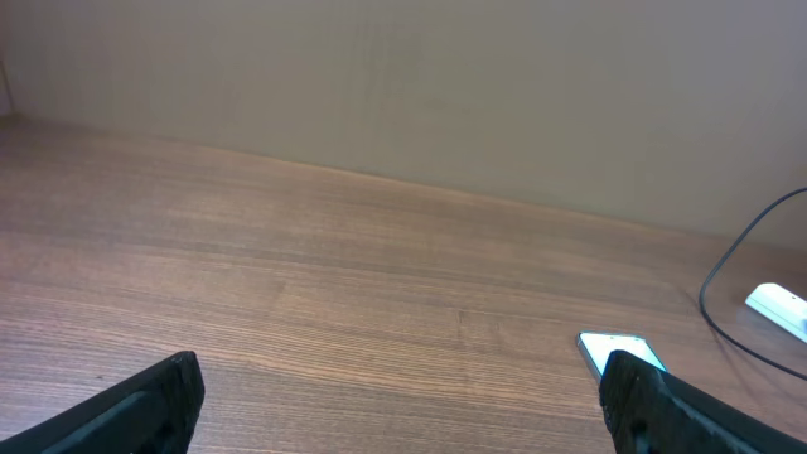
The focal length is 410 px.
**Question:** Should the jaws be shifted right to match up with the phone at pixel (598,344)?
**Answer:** yes

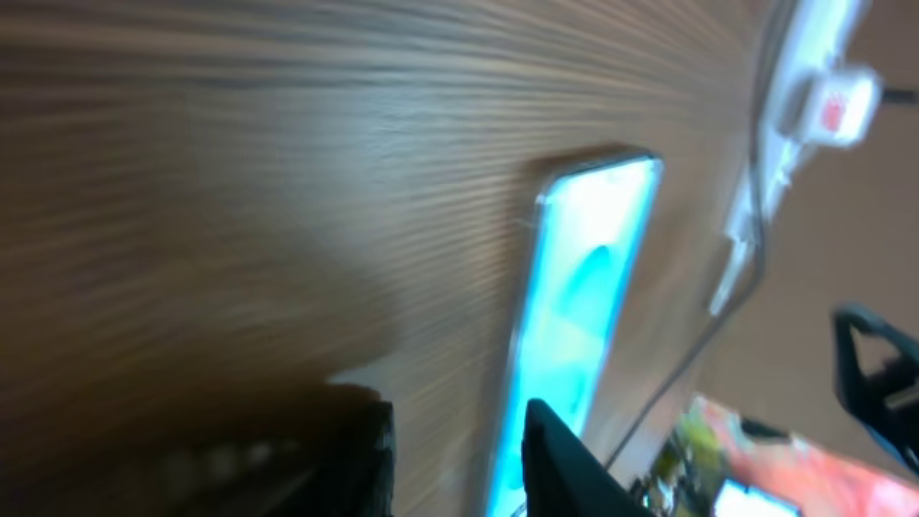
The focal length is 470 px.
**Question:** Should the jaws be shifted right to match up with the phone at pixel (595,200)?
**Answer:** yes

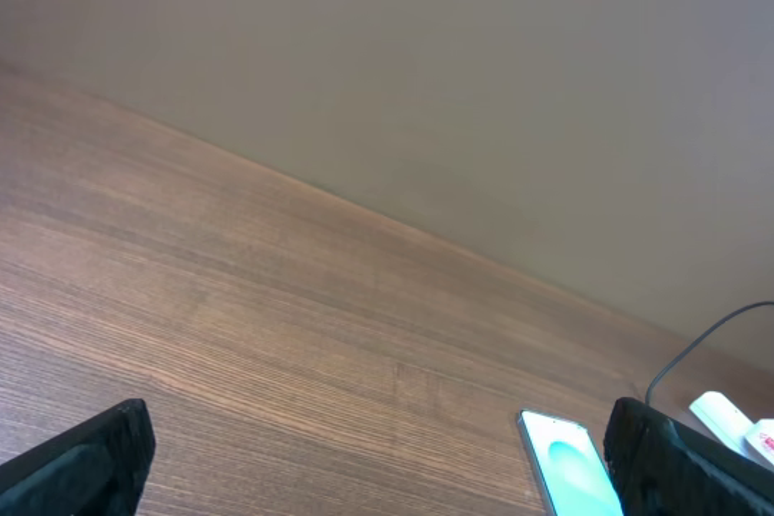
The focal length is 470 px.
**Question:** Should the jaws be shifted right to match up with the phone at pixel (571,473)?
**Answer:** yes

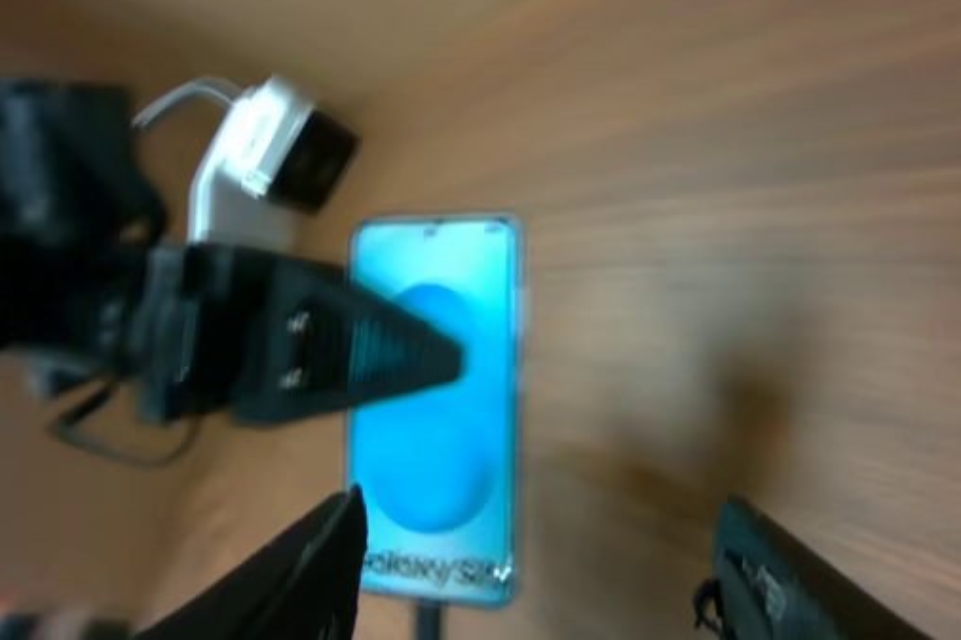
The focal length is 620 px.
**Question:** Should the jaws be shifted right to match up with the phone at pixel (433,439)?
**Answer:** no

